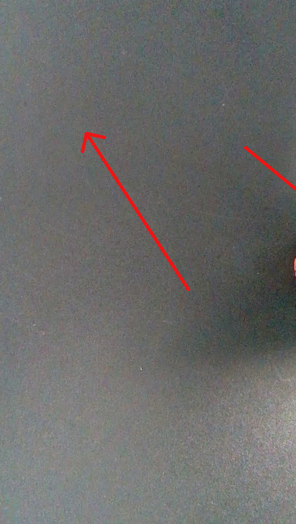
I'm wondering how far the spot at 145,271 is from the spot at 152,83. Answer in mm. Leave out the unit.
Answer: 71
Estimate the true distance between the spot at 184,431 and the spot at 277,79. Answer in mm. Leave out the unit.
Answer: 134
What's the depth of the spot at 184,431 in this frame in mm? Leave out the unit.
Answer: 108
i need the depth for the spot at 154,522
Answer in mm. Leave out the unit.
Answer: 107
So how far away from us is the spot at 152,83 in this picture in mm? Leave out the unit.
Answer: 116
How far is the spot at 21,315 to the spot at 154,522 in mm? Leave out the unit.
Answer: 91
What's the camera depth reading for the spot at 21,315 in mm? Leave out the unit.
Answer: 115
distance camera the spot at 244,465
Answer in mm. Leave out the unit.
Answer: 105
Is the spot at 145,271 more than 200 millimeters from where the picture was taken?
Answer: Nope.
